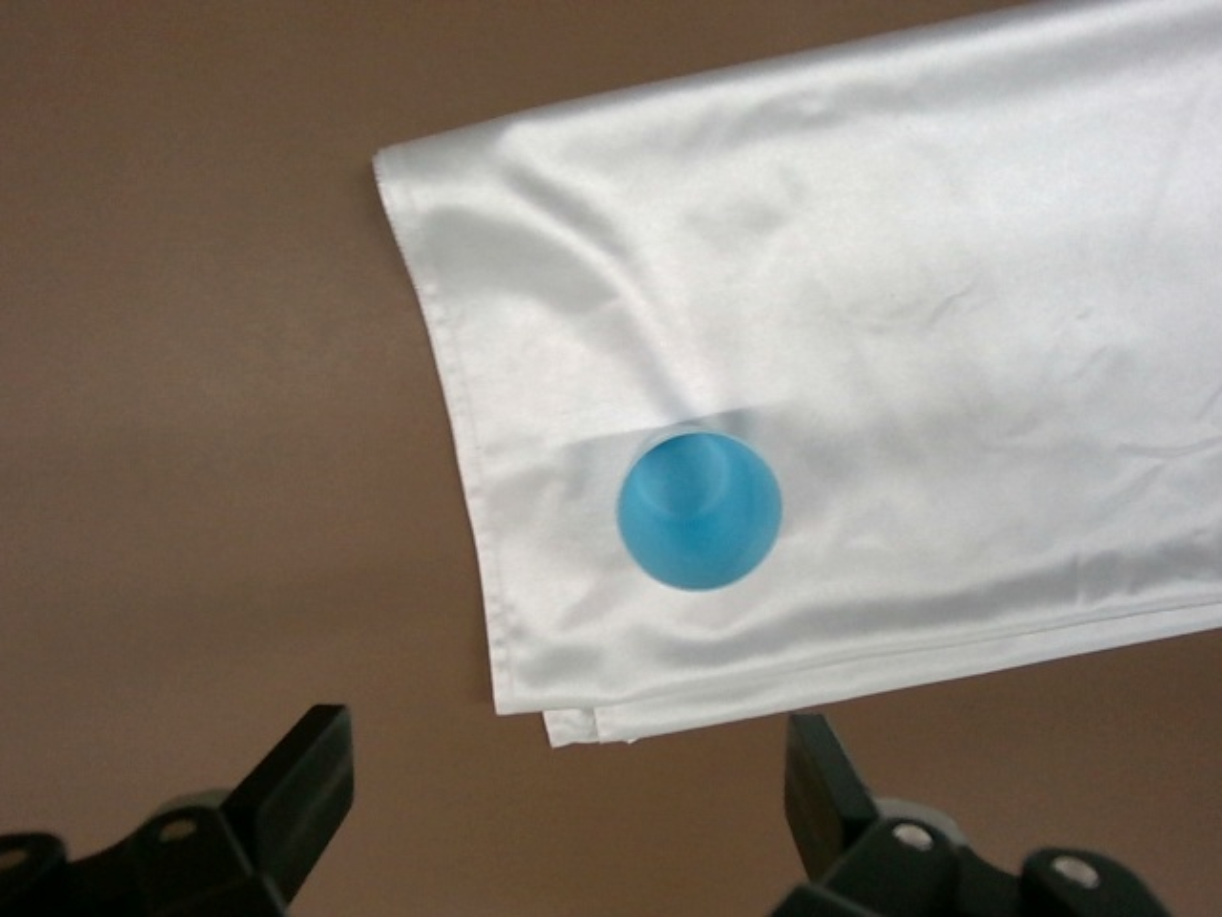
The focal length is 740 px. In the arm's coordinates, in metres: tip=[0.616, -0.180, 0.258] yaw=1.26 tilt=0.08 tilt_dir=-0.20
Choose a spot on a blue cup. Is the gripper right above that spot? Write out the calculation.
Blue cup: at (699, 509)
Where the gripper would land: (594, 501)
Offset right in the picture ≈ 0.058 m
Offset up in the picture ≈ -0.003 m
Picture right, in the arm's axes = (cos(yaw), sin(yaw)) = (cos(1.26), sin(1.26)) = (0.306, 0.952)
Picture up, in the arm's axes = (-sin(yaw), cos(yaw)) = (-0.952, 0.306)
Move = offset right × picture right + offset up × picture up = 0.058 × (0.306, 0.952) + (-0.003) × (-0.952, 0.306) = (0.021, 0.054) m
New position = tip + move = (0.616, -0.180) + (0.021, 0.054) = (0.637, -0.126) m
Distance to move = √(0.021² + 0.054²) = 0.058 m
Lined up (within 0.02 m)? 0.058 ≥ 0.02, so no
